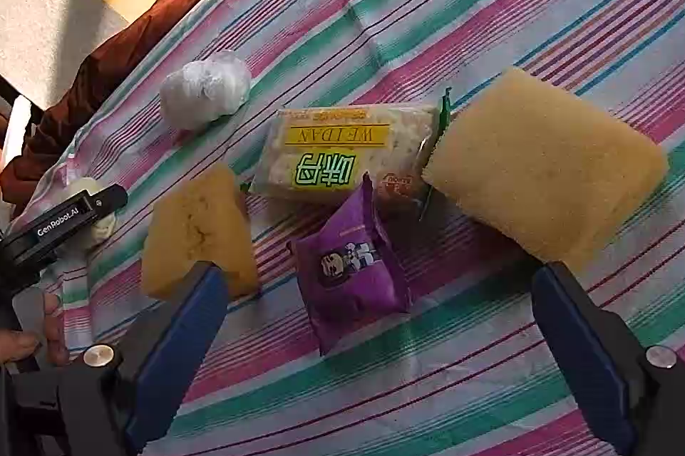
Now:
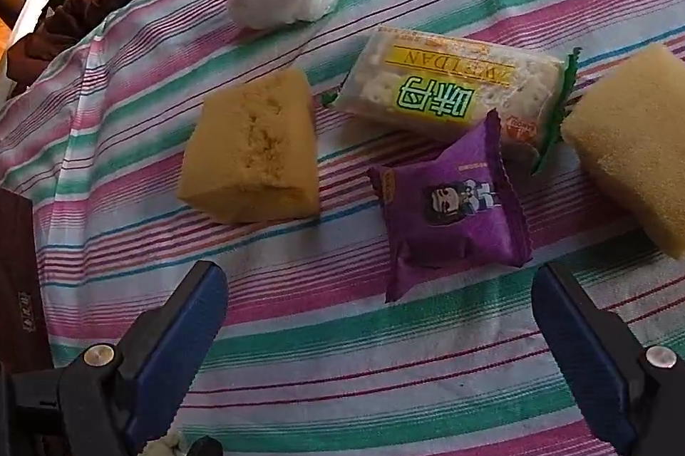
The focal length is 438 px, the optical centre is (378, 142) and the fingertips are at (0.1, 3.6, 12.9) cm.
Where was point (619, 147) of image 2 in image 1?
[473, 186]
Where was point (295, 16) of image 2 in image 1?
[216, 113]
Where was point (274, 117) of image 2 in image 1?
[204, 212]
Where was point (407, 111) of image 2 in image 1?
[304, 187]
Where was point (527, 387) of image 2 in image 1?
[450, 416]
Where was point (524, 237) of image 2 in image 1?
[404, 287]
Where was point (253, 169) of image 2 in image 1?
[193, 261]
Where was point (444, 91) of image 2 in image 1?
[331, 162]
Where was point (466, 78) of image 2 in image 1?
[348, 145]
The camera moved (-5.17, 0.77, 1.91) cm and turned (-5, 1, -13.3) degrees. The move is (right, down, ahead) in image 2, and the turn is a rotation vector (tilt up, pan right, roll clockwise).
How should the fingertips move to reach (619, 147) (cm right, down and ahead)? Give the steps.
In image 1: (473, 186)
Lens distortion: too large to triangulate
Depth by eye ≈ 12.7 cm
Right of the camera ≈ 7.8 cm
Down from the camera ≈ 0.2 cm
From the fingertips = (right, down, depth) - fingertips = (7.8, 0.2, 12.7) - (0.1, 3.6, 12.9) = (7.7, -3.4, -0.2) cm
Between the fingers? no
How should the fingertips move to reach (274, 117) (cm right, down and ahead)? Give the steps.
In image 1: (204, 212)
Lens distortion: too large to triangulate
Depth by eye ≈ 19.6 cm
Right of the camera = (x - centre x) * depth / focal length = (274 - 378) * 19.6 / 438 = -4.7 cm
Down from the camera = (y - centre y) * depth / focal length = (117 - 142) * 19.6 / 438 = -1.1 cm
From the fingertips = (right, down, depth) - fingertips = (-4.7, -1.1, 19.6) - (0.1, 3.6, 12.9) = (-4.8, -4.7, 6.7) cm
Between the fingers? no
